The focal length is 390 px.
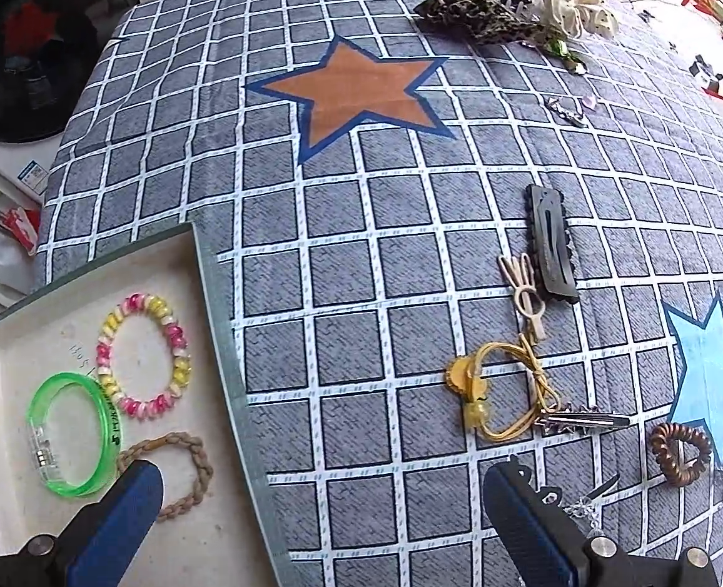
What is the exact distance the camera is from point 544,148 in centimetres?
25.2

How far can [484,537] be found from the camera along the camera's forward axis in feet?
0.550

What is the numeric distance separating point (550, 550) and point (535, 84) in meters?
0.345

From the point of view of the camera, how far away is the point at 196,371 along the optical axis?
19.5 centimetres

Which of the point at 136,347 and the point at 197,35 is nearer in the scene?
the point at 136,347

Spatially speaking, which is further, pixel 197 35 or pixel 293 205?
pixel 197 35

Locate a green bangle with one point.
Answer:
[70,432]

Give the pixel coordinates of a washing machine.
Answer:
(4,51)

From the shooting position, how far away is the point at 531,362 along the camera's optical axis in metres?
0.191

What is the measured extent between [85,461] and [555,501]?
281mm

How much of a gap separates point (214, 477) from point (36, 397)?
0.450 ft

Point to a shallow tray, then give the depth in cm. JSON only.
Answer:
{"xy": [217, 314], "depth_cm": 18.8}

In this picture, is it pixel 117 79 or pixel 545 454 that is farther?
pixel 117 79

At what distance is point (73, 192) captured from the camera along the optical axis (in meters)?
0.244

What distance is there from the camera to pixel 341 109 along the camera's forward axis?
0.863ft

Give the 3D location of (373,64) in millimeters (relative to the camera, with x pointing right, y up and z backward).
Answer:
(14, 194, -284)

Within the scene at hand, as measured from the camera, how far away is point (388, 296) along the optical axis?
213 millimetres

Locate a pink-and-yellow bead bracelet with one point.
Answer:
(143, 356)

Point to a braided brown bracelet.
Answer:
(187, 473)

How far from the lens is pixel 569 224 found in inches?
9.05

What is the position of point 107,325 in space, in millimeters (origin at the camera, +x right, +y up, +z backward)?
(-153, -15, -198)

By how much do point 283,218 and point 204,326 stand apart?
81mm
